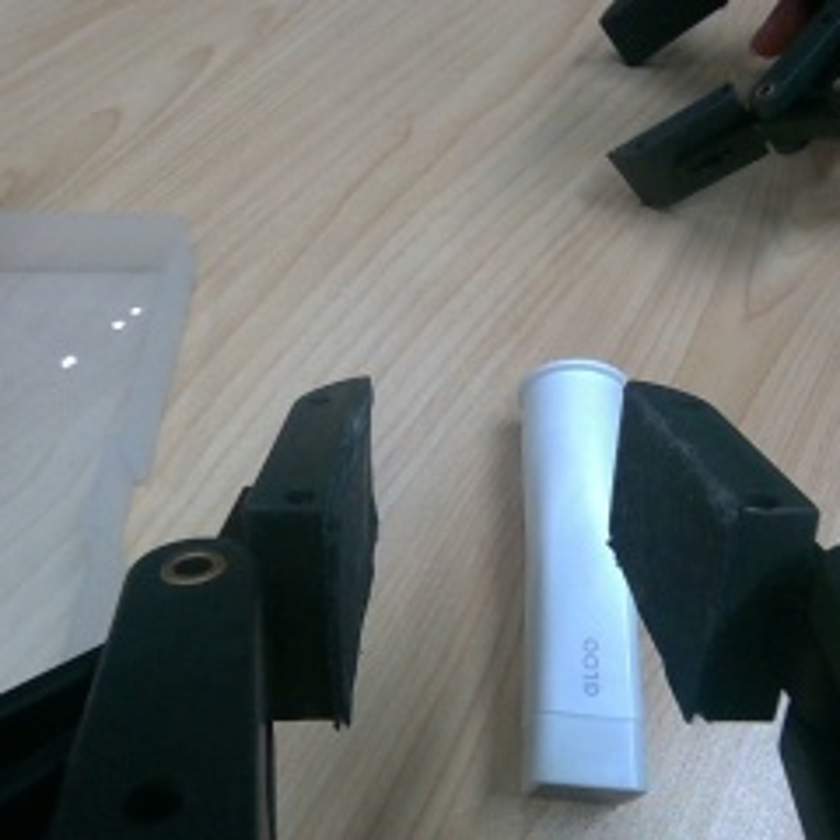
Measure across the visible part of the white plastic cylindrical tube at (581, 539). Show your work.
Physical span ≈ 8.6 cm
Edges: (577, 361), (588, 791)
Span in pixels = √((588 - 577)² + (791 - 361)²) = 430 px
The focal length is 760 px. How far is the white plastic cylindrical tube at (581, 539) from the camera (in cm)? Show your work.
Distance = focal length × physical span / span in pixels = 760 × 8.6 / 430 = 15.2 cm
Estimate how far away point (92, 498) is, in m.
0.176
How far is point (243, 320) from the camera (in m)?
0.209
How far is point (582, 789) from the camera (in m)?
0.129
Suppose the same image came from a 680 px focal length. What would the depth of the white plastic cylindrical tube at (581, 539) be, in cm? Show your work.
Distance = focal length × physical span / span in pixels = 680 × 8.6 / 430 = 13.6 cm
